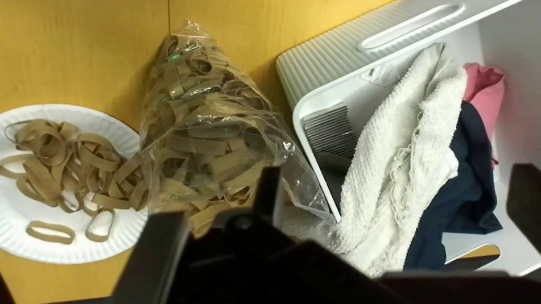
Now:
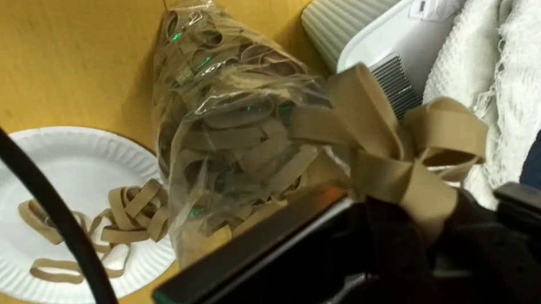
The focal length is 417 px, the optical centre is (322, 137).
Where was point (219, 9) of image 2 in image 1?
[212, 43]
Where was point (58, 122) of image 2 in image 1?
[55, 103]
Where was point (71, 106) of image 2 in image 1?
[70, 92]
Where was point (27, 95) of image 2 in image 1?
[35, 76]
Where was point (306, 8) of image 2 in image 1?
[280, 55]
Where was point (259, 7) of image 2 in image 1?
[244, 45]
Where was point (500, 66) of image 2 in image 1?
[416, 131]
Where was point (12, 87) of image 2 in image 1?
[25, 67]
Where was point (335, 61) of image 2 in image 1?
[293, 105]
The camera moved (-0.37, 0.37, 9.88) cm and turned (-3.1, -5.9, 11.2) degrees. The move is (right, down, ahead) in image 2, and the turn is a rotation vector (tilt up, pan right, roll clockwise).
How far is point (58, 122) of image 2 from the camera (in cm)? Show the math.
Same point in image 1: (55, 103)
Lens distortion: small
Without the rotation = (55, 103) rotated by (3.1, 5.9, -11.2) degrees = (108, 129)
Parallax in x = 108 - 58 = 50 px
Pixels from centre = 108 - 322 = -214 px
Depth = (focal length · move right - pixels from centre · move ahead) / parallax = (417 · (-0.37) - (-214) · 9.88) / 50 = (-154.29 - (-2114.32)) / 50 = 1960.03 / 50 = 39.2 cm
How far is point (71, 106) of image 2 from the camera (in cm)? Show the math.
Same point in image 1: (70, 92)
Lens distortion: small
Without the rotation = (70, 92) rotated by (3.1, 5.9, -11.2) degrees = (119, 116)
Parallax in x = 119 - 71 = 48 px
Pixels from centre = 119 - 322 = -203 px
Depth = (focal length · move right - pixels from centre · move ahead) / parallax = (417 · (-0.37) - (-203) · 9.88) / 48 = (-154.29 - (-2005.64)) / 48 = 1851.35 / 48 = 38.6 cm
